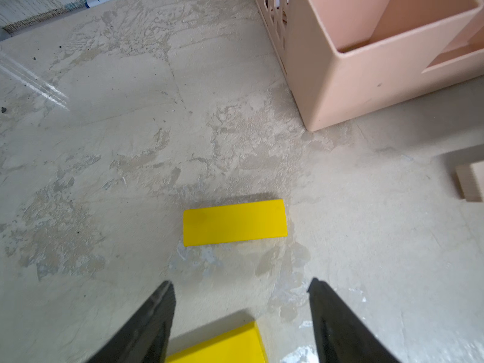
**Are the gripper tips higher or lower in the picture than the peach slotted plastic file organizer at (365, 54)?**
lower

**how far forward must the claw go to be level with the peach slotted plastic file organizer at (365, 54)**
about 7.0 cm

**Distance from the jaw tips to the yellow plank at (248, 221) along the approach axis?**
about 7.7 cm

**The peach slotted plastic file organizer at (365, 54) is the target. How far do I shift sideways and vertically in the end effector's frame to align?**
6.6 cm to the right, 9.4 cm up

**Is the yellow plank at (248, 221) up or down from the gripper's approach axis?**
down

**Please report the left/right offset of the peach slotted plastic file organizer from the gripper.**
6.6 cm to the right

